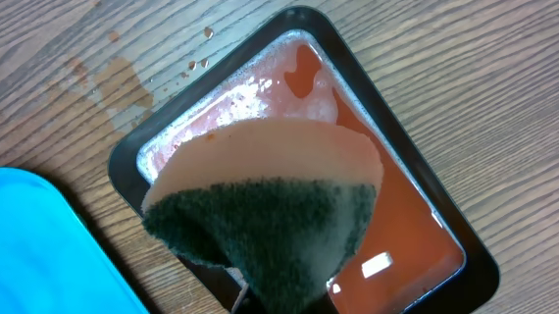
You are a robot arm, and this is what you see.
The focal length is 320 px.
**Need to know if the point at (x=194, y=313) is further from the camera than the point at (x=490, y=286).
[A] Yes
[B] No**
A

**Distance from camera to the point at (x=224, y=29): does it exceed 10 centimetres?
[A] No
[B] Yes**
B

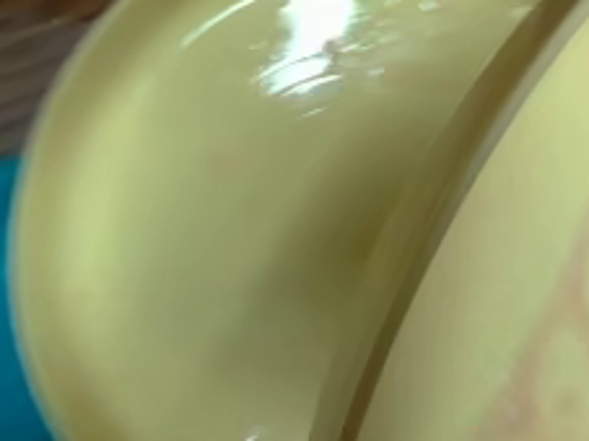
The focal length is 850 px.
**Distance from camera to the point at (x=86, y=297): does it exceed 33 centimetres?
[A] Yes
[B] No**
B

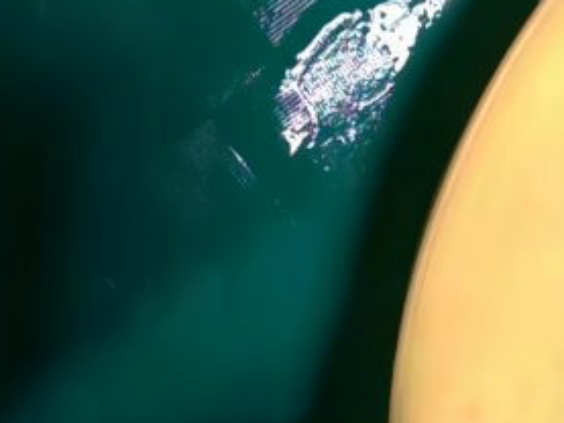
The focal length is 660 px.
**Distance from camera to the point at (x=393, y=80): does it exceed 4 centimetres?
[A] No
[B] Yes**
B

